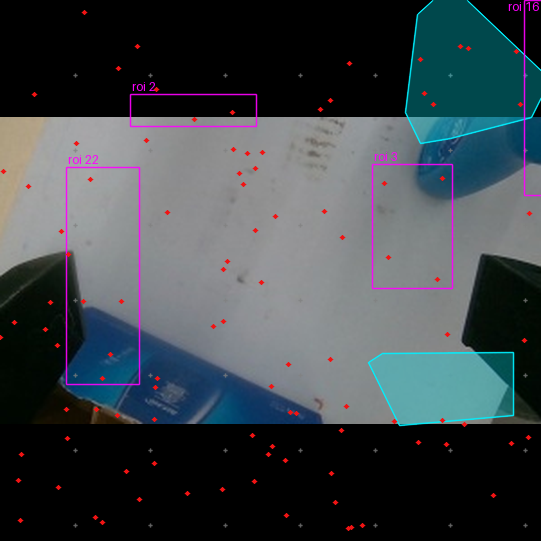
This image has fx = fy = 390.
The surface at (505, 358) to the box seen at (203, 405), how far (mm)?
approximately 229 millimetres
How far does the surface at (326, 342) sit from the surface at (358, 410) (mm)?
approximately 68 millimetres
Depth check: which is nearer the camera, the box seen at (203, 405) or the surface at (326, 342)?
the box seen at (203, 405)
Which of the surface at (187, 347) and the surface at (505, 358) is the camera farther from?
the surface at (187, 347)
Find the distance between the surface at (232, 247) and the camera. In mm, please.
approximately 367 millimetres
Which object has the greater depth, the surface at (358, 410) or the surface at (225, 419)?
the surface at (358, 410)
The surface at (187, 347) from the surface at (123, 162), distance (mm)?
approximately 192 millimetres
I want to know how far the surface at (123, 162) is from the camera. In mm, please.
approximately 366 millimetres
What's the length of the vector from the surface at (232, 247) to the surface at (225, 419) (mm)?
approximately 158 millimetres
